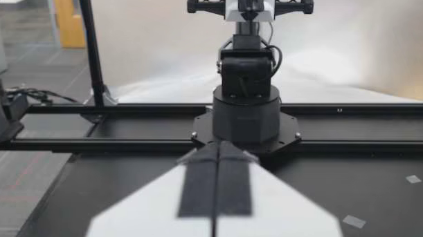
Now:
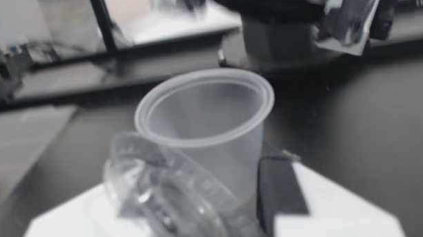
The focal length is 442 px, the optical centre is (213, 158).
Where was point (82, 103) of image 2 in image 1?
[77, 152]
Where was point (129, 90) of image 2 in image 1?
[117, 146]
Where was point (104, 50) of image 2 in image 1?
[93, 105]
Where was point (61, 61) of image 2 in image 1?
[53, 107]
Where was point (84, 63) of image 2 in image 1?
[74, 113]
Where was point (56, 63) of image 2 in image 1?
[48, 108]
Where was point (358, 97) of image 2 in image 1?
[290, 182]
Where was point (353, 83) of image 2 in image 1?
[287, 170]
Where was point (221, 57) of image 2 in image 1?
[193, 133]
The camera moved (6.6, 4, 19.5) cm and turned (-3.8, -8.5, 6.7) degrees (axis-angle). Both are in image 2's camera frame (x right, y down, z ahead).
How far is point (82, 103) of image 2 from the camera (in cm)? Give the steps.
Match in image 1: (77, 152)
Lens distortion: small
Corrected for the turn = (77, 152) rotated by (3.8, 8.5, -6.7) degrees = (144, 135)
Parallax in x = 144 - 82 = 62 px
Pixels from centre = 144 - 213 = -69 px
Depth = (focal length * move right - pixels from centre * move ahead) / parallax = (442 * 6.6 - (-69) * 19.5) / 62 = (2917.2 - (-1345.5)) / 62 = 4262.7 / 62 = 68.8 cm
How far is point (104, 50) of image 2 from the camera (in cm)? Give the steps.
Match in image 1: (93, 105)
Lens distortion: small
Corrected for the turn = (93, 105) rotated by (3.8, 8.5, -6.7) degrees = (153, 87)
Parallax in x = 153 - 104 = 49 px
Pixels from centre = 153 - 213 = -60 px
Depth = (focal length * move right - pixels from centre * move ahead) / parallax = (442 * 6.6 - (-60) * 19.5) / 49 = (2917.2 - (-1170)) / 49 = 4087.2 / 49 = 83.4 cm
